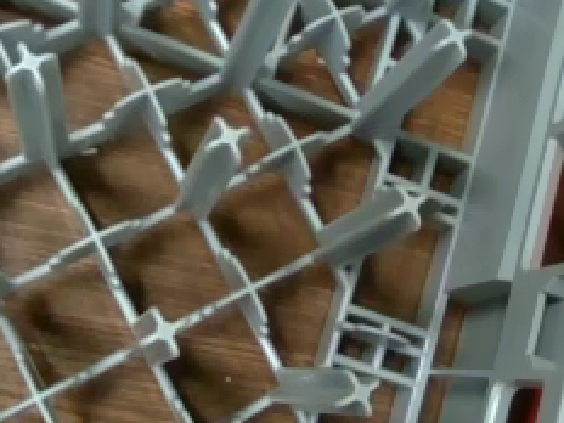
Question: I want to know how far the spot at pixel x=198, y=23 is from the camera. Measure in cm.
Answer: Its depth is about 30.3 centimetres.

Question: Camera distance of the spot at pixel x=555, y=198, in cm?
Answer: Depth: 27.5 centimetres.

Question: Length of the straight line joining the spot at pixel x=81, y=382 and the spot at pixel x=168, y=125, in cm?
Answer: 9.7 centimetres

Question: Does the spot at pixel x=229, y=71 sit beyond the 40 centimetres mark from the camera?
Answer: Nope

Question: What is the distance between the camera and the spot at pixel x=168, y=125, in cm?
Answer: Looks like 29.3 centimetres.

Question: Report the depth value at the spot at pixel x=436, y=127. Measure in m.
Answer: Around 0.320 metres.

